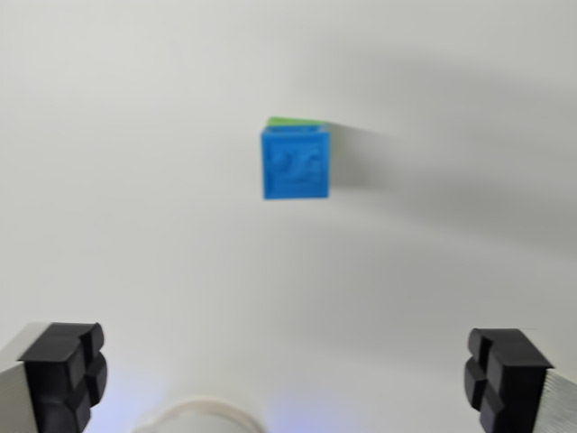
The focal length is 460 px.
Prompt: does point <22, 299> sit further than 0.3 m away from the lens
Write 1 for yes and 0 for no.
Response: 1

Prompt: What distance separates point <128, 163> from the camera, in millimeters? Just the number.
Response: 461

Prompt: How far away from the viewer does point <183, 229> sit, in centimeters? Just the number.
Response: 47.9

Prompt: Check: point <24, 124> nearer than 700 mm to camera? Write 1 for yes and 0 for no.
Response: 1

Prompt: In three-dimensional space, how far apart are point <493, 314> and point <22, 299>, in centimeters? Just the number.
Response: 51.5

